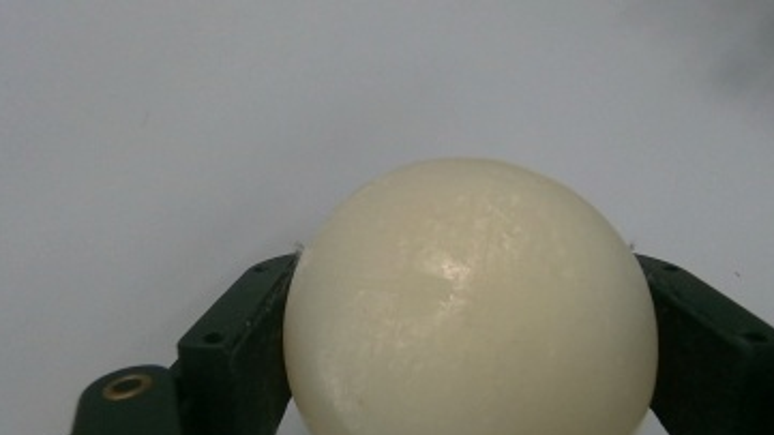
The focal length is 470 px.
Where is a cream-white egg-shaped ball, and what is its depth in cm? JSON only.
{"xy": [472, 337], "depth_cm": 6.9}
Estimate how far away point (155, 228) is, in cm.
16.1
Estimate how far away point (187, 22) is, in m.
0.210
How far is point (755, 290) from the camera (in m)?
0.149
